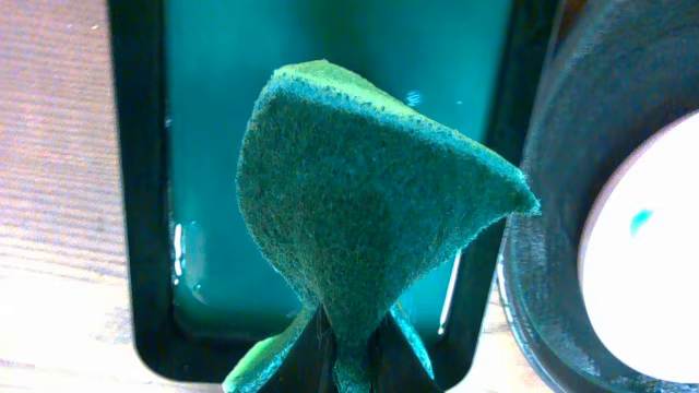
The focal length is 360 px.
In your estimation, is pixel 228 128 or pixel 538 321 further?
pixel 538 321

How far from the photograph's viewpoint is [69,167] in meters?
0.203

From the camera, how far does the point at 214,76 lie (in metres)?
0.187

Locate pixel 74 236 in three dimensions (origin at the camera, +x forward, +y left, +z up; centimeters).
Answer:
(21.5, 17.0, -2.4)

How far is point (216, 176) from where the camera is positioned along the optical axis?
0.661 ft

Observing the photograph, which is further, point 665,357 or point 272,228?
point 665,357

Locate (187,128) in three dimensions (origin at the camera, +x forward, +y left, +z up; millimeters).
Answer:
(193, 91, 38)

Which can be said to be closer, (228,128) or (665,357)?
(228,128)

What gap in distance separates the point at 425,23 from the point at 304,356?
0.575 feet

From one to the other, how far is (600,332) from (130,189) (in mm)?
288

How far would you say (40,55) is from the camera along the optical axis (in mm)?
185

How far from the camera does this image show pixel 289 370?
6.0cm

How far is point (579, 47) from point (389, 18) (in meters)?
0.102

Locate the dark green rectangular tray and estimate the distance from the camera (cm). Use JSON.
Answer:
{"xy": [328, 35], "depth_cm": 18.4}

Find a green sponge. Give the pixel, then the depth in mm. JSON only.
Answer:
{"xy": [360, 207], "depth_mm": 75}

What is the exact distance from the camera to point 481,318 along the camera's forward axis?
0.195 meters

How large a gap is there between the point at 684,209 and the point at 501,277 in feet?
0.385

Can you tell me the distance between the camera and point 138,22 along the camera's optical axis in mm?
164

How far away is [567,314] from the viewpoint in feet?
0.771
